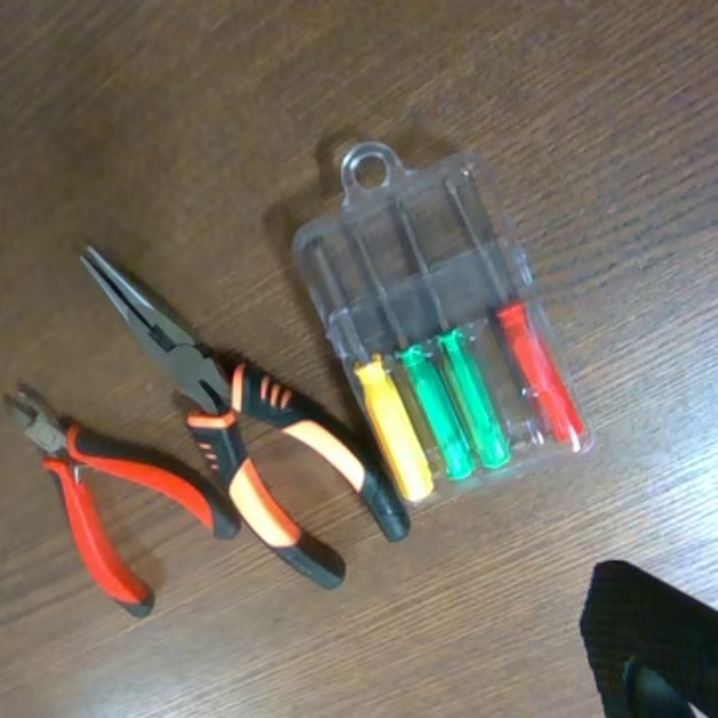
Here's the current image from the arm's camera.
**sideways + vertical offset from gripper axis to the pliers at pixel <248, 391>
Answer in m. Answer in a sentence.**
Aligning the claw with the pliers at pixel <248, 391> in the gripper's frame takes 0.01 metres to the left and 0.04 metres down.

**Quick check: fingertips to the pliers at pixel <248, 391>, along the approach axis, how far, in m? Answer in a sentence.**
Counting only the direction the gripper points, the pliers at pixel <248, 391> are ahead of the jaw tips by 0.15 metres.

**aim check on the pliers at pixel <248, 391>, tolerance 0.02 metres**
No

